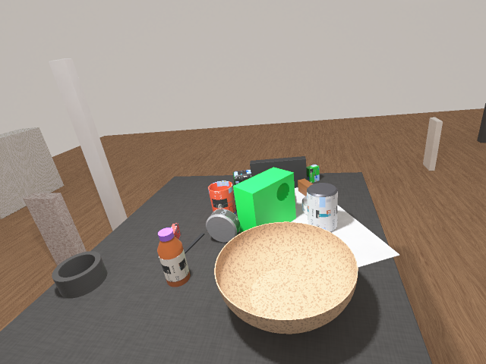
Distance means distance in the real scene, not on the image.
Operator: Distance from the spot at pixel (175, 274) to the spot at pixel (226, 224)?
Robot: Approximately 171 millimetres
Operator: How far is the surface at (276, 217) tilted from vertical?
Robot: Approximately 0 deg
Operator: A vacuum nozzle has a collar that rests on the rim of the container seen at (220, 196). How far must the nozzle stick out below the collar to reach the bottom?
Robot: Approximately 90 millimetres
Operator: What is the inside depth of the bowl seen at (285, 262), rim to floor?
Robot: Approximately 80 millimetres
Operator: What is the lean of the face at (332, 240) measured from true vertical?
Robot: Approximately 8 deg
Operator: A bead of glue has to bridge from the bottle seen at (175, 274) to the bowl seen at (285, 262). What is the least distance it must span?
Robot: Approximately 91 millimetres
